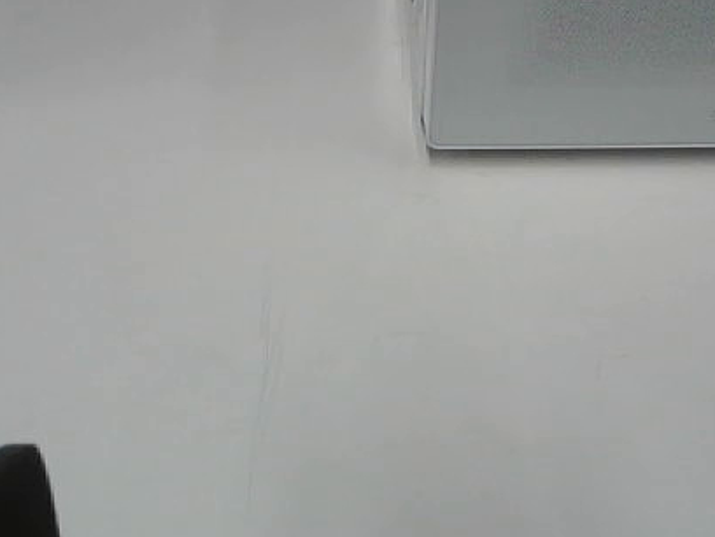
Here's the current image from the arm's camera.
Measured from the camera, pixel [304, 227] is 50.3 cm away.
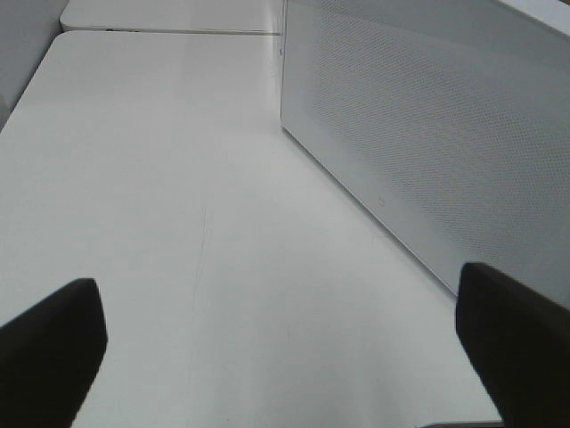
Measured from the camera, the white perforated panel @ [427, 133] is 35.2 cm away.
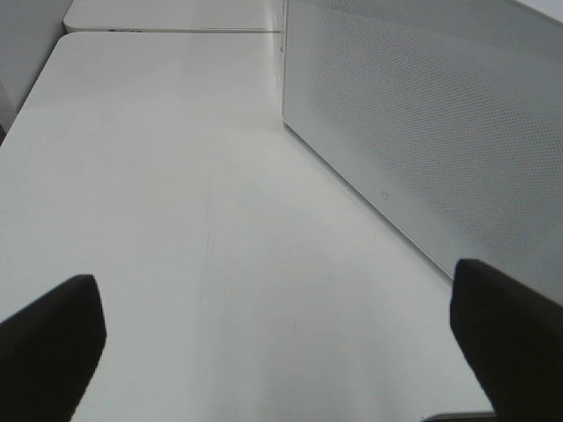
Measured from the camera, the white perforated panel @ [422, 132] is 35.0 cm away.
